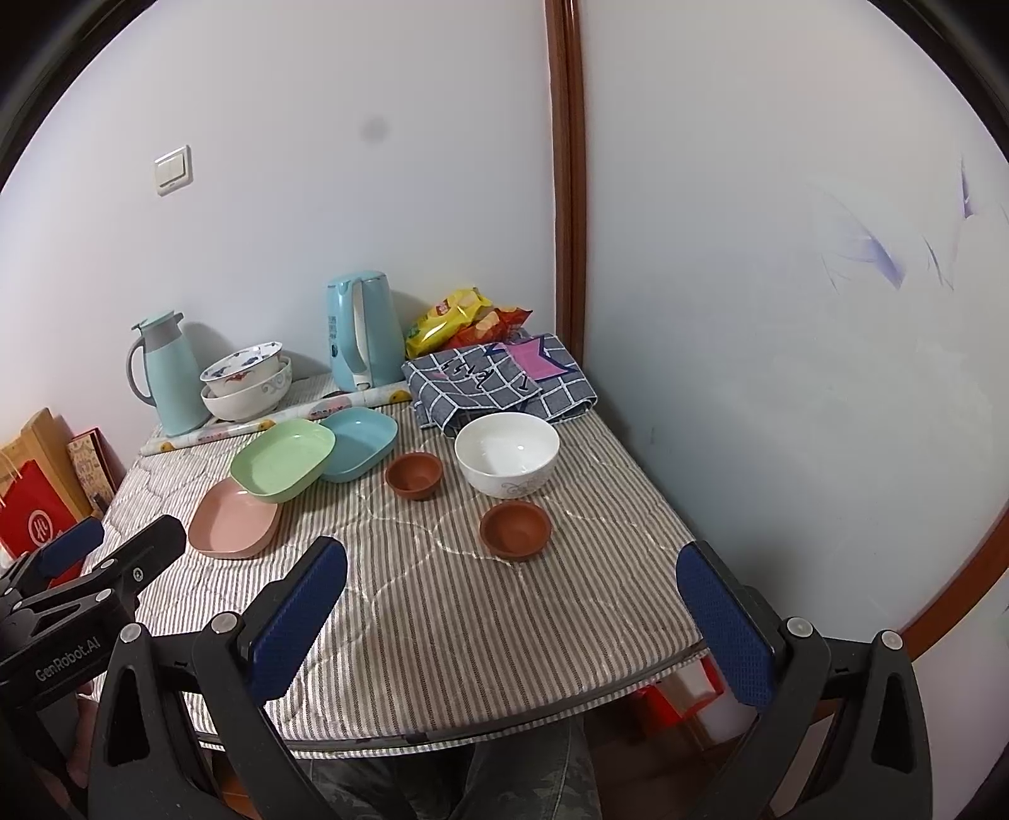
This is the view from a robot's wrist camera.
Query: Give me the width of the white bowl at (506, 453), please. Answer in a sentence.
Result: In reality, the white bowl at (506, 453) is 11.8cm wide.
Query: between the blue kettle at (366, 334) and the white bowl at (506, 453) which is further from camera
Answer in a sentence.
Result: Of the blue kettle at (366, 334) and the white bowl at (506, 453), the more distant from the viewpoint is the blue kettle.
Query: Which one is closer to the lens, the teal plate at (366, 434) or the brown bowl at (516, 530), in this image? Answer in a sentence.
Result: In the comparison between the teal plate at (366, 434) and the brown bowl at (516, 530), the closer to the camera is the brown bowl.
